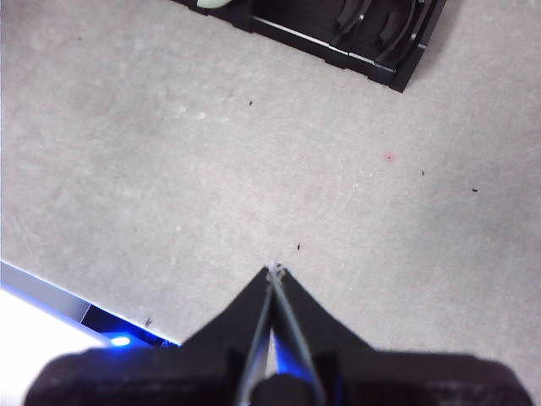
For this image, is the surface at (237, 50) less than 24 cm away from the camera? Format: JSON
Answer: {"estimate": false}
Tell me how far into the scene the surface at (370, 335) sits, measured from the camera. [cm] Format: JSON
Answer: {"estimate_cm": 36.0}
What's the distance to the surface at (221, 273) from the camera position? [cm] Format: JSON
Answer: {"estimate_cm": 37.8}
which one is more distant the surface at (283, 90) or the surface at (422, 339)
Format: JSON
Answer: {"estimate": "surface at (283, 90)"}
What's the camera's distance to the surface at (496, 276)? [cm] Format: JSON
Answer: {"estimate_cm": 36.6}
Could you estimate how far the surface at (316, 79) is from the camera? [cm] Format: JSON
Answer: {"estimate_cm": 41.8}
